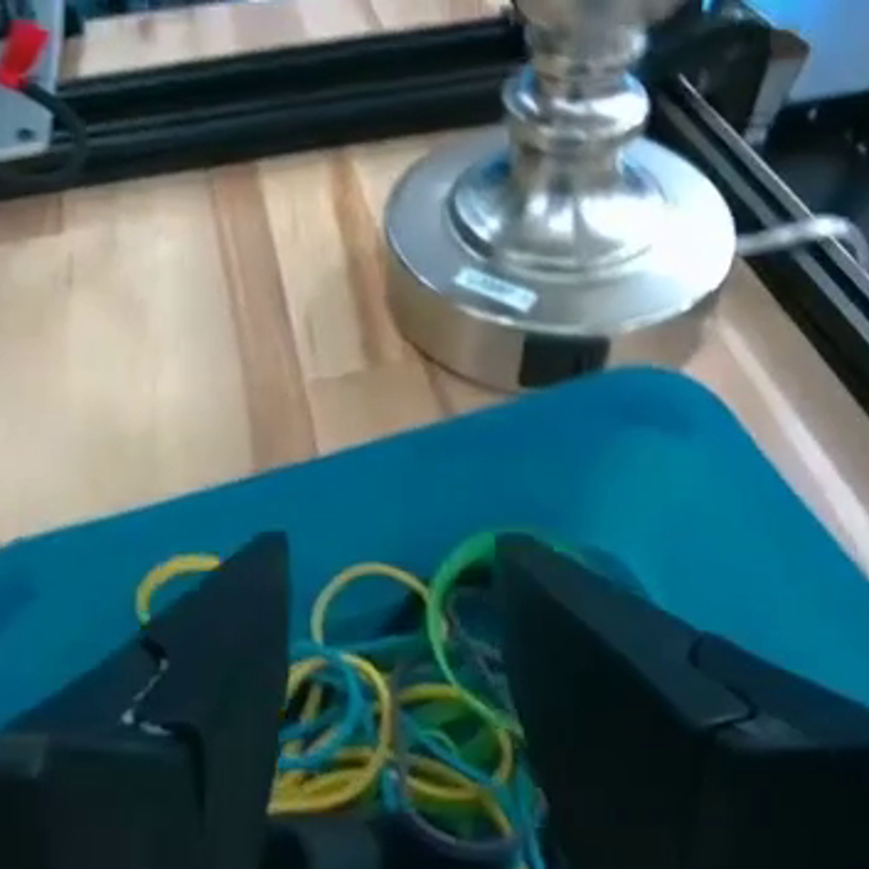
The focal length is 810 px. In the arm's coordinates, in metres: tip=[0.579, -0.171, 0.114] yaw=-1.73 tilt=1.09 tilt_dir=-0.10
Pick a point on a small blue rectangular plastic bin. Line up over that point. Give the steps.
Small blue rectangular plastic bin: pixel (707, 542)
Spot straight below the gripper: (423, 796)
Error right in the image ≈ 0.075 m
Error up in the image ≈ 0.056 m
Image right, in the arm's axes = (cos(yaw), sin(yaw)) = (cos(-1.73), sin(-1.73)) = (-0.159, -0.987)
Image up, in the arm's axes = (-sin(yaw), cos(yaw)) = (0.987, -0.159)
Move = error right * image right + error up * image up = 0.075 * (-0.159, -0.987) + 0.056 * (0.987, -0.159) = (0.043, -0.083) m
New position = tip + move = (0.579, -0.171) + (0.043, -0.083) = (0.622, -0.254) m
Length of the move = sqrt(0.043^2 + (-0.083)^2) = 0.093 m
Already lined up (within 0.02 m)? 0.093 >= 0.02, so no
